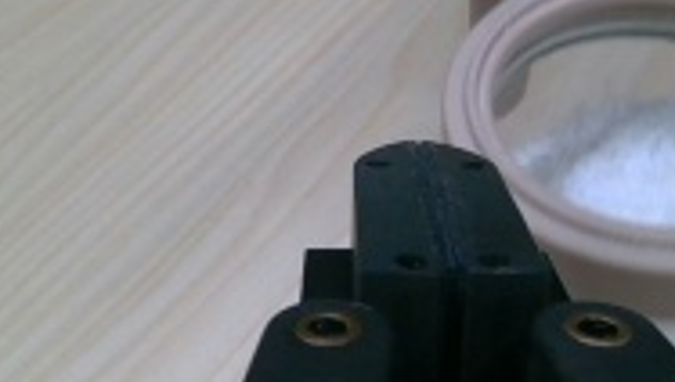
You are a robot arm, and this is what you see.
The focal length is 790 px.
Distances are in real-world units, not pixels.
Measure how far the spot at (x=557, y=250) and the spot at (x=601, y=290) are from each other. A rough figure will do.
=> 1 cm
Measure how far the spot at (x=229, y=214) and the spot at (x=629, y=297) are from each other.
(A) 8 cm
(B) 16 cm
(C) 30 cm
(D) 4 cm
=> B
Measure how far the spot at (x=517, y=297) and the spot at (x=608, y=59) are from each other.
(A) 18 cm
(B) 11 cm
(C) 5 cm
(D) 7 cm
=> B
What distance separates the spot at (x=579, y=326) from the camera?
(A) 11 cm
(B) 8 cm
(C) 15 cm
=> B
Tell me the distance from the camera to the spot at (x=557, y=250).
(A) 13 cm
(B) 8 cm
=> A
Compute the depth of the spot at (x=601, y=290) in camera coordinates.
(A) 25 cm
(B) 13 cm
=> B
